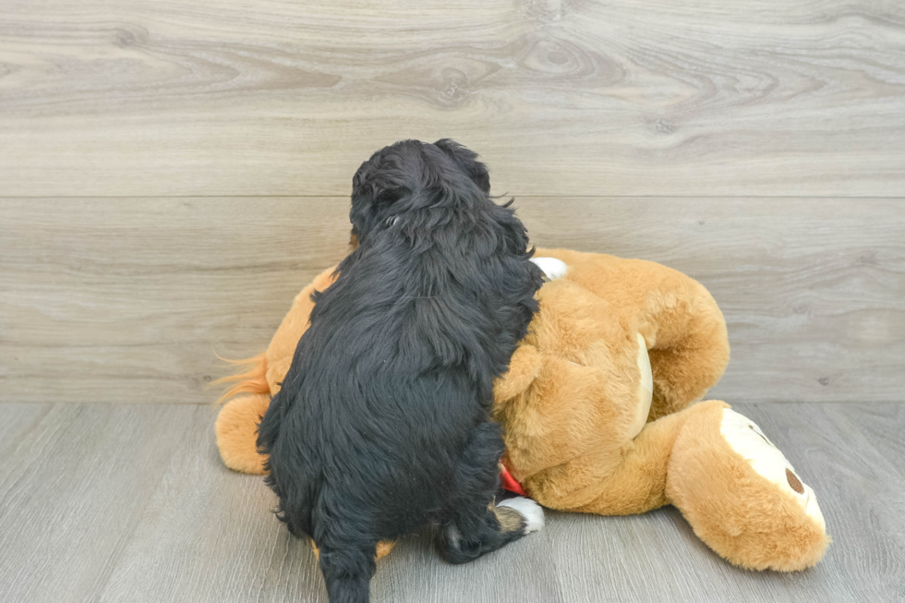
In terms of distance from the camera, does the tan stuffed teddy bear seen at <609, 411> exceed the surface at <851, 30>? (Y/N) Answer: N.
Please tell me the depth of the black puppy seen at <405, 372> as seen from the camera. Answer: Approximately 61 cm.
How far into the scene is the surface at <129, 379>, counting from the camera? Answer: Approximately 91 cm.
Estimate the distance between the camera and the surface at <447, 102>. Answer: Approximately 81 cm.
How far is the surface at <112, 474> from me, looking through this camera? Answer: Approximately 80 cm.
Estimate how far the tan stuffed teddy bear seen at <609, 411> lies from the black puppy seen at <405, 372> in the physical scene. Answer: Approximately 16 cm.
